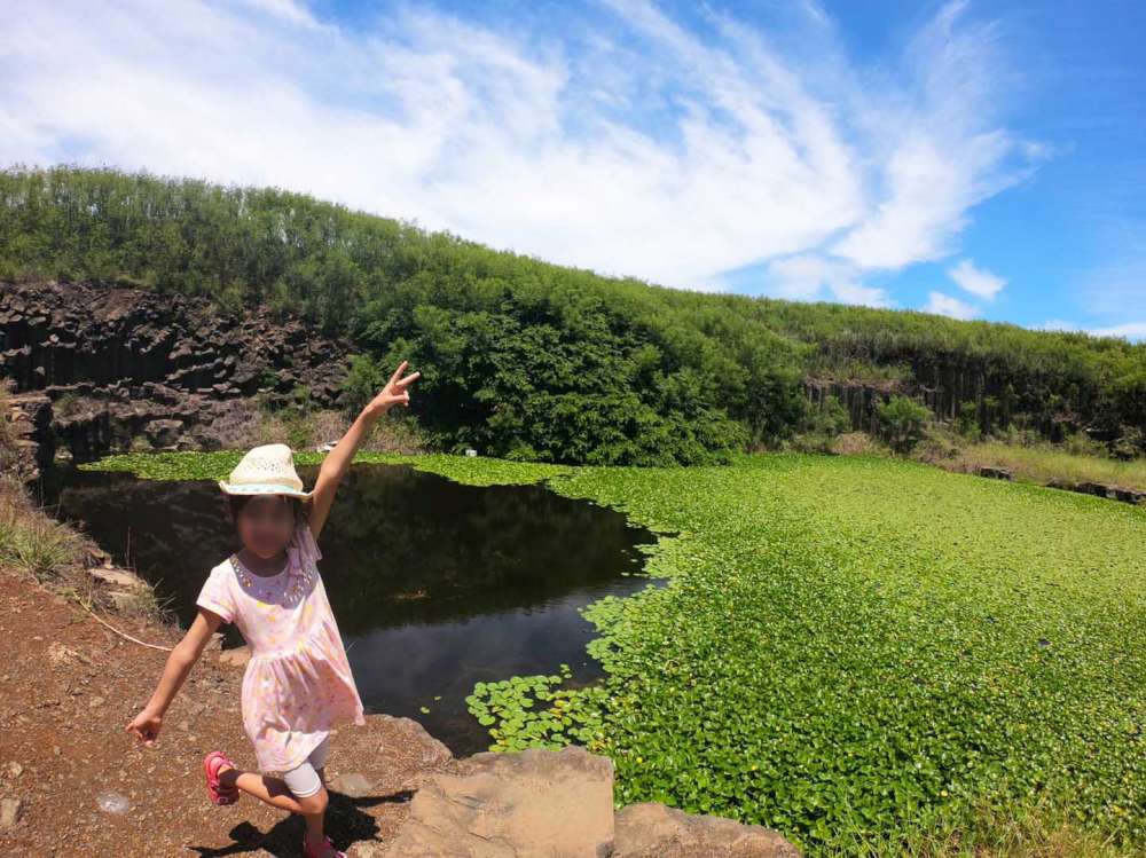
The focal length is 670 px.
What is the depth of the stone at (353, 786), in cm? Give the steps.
Edges: (329, 784), (373, 786)
Real size ~ 21.4 cm
Apparent size = sqrt((373 - 329)**2 + (786 - 784)**2) = 44 px
Depth = focal length * real size / apparent size = 670 * 21.4 / 44 = 325.9 cm
